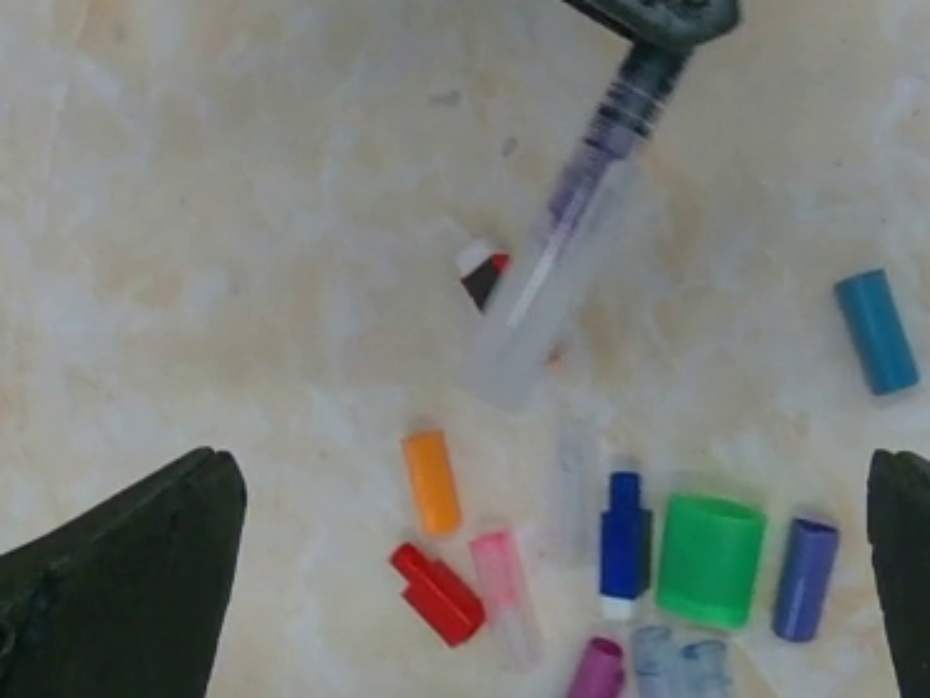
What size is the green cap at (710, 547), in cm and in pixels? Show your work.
Physical size ~ 3.3 cm
Edge pixels: (698, 622), (719, 500)
Apparent size = sqrt((719 - 698)**2 + (622 - 500)**2) = 124 px
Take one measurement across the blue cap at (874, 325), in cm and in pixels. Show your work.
Physical size ~ 2.9 cm
Edge pixels: (857, 276), (896, 388)
Apparent size = sqrt((896 - 857)**2 + (388 - 276)**2) = 119 px
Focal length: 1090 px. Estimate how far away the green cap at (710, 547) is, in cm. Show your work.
Depth = focal length * physical size / apparent size = 1090 * 3.3 / 124 = 29.0 cm
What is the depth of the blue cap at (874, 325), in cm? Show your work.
Depth = focal length * physical size / apparent size = 1090 * 2.9 / 119 = 26.6 cm
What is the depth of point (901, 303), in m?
0.272
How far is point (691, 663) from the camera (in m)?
0.290
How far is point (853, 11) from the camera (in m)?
0.272
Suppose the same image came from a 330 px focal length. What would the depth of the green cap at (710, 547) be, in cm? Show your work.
Depth = focal length * physical size / apparent size = 330 * 3.3 / 124 = 8.8 cm
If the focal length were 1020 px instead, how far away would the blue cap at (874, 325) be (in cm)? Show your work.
Depth = focal length * physical size / apparent size = 1020 * 2.9 / 119 = 24.9 cm
